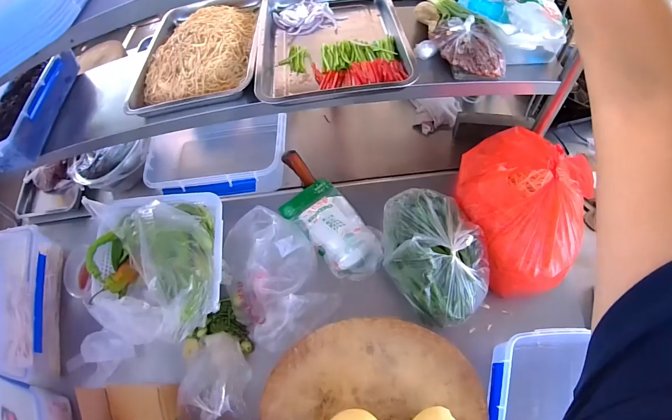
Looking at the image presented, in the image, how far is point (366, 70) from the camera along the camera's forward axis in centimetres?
60.2

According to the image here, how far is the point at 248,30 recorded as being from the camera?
712 mm

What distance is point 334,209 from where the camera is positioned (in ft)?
2.634

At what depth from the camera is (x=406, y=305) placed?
732mm

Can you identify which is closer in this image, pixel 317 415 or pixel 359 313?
pixel 317 415

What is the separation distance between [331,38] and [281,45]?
0.354 ft

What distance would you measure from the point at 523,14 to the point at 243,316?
0.833m

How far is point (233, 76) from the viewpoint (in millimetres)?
654

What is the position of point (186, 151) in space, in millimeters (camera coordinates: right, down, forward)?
(-455, -170, 1001)

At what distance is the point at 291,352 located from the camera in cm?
61.7

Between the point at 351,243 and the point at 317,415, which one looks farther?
the point at 351,243

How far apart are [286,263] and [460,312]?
35.5 cm

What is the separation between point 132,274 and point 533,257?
2.881ft

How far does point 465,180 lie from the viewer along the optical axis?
73.2 cm

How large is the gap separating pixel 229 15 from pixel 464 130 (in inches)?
25.52

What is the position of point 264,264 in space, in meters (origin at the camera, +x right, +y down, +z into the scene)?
(-0.145, 0.110, 0.713)

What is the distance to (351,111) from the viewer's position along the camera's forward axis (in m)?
1.228

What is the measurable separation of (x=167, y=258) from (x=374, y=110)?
97.3cm

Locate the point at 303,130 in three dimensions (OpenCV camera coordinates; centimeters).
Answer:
(-11.1, -25.8, 115.7)

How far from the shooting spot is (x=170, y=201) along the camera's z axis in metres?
0.781
